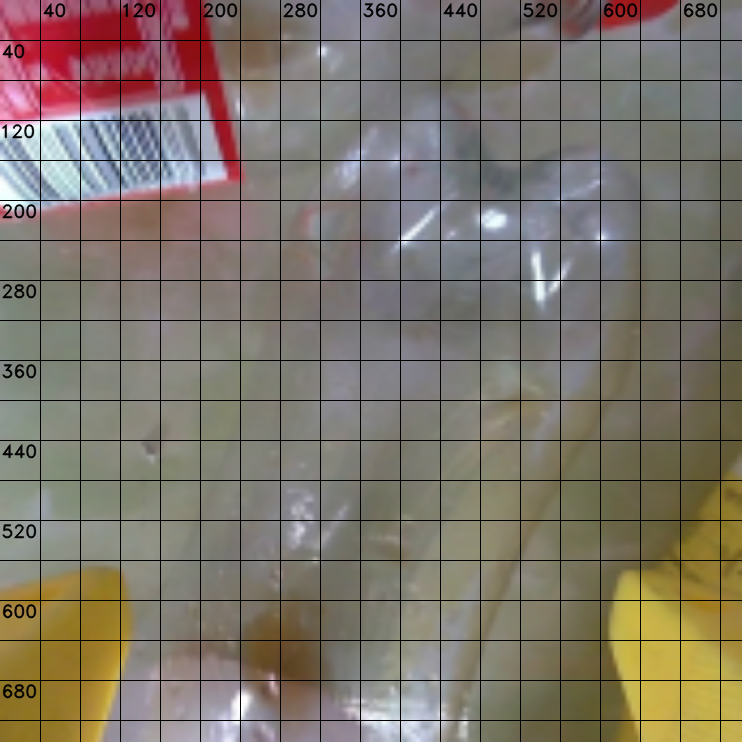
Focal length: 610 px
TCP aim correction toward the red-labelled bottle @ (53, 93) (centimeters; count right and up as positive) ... [-4, 7]
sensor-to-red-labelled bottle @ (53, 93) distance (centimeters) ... 7
